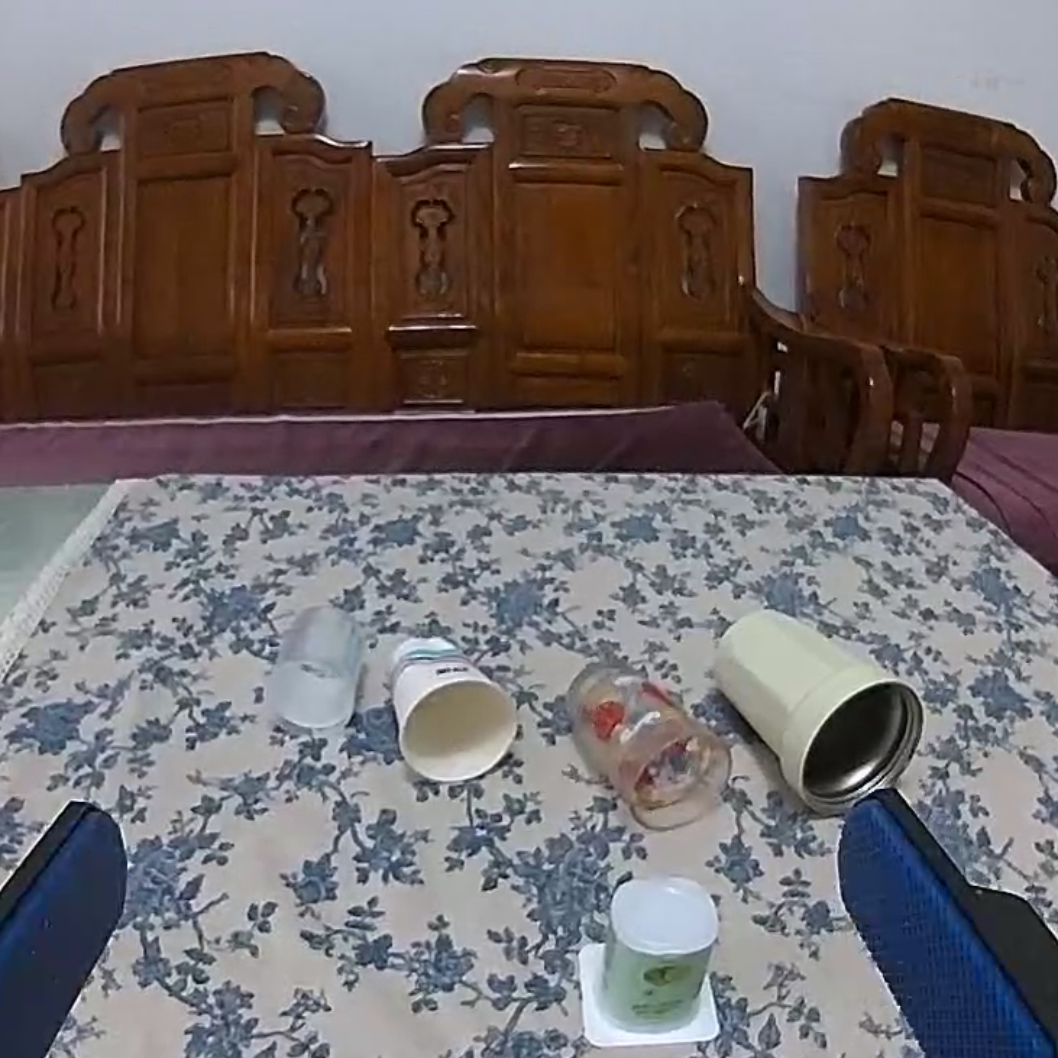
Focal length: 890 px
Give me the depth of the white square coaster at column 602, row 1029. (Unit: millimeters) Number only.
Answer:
367
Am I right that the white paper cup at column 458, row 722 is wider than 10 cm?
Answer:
nope
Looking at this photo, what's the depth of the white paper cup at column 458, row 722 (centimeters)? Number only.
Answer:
52
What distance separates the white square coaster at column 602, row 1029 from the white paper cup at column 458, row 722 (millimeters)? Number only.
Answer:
210
